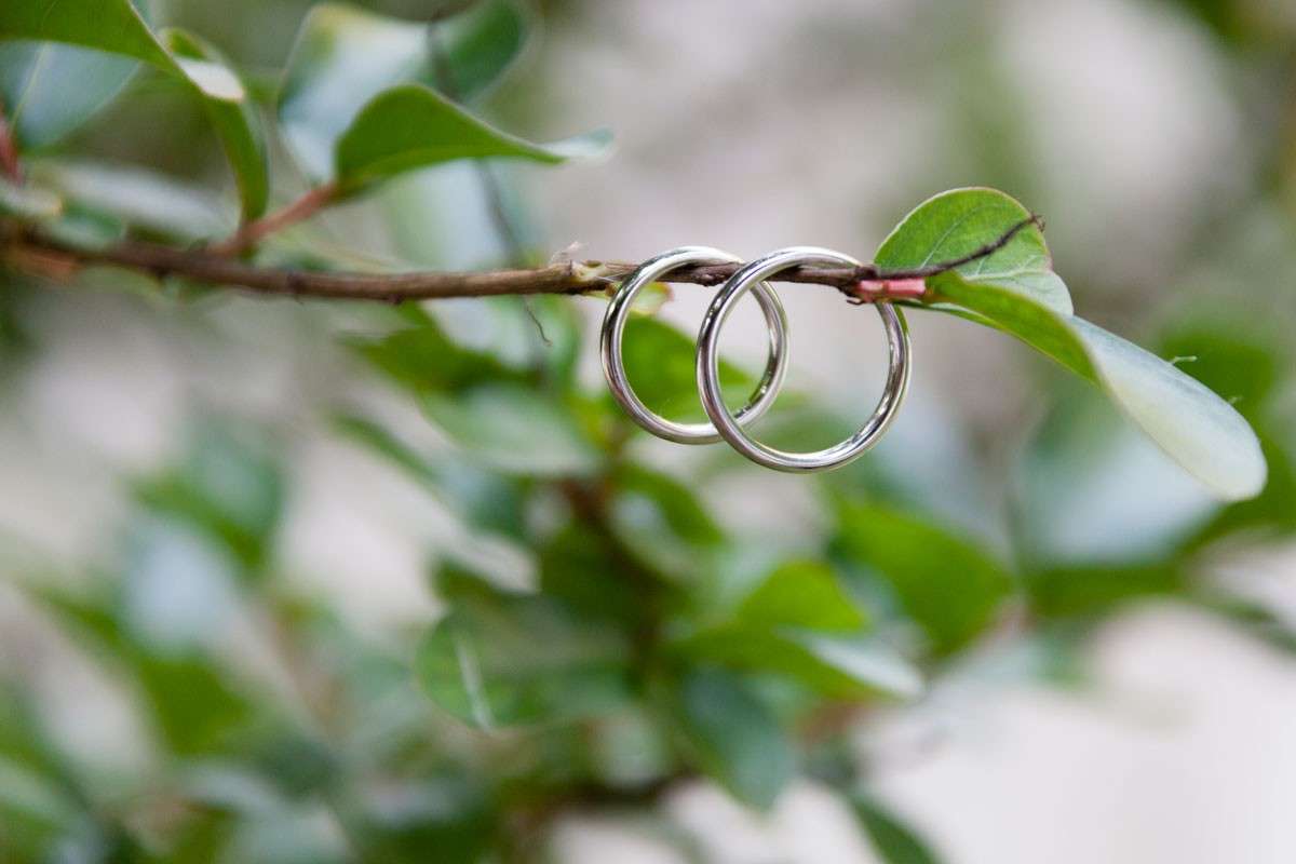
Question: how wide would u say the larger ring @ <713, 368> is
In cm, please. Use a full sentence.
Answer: Width-wise, the larger ring @ <713, 368> comes in at 2.0 cm.

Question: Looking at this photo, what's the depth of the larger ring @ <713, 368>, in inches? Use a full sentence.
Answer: In camera coordinates, the larger ring @ <713, 368> has a depth of 6.6 in.

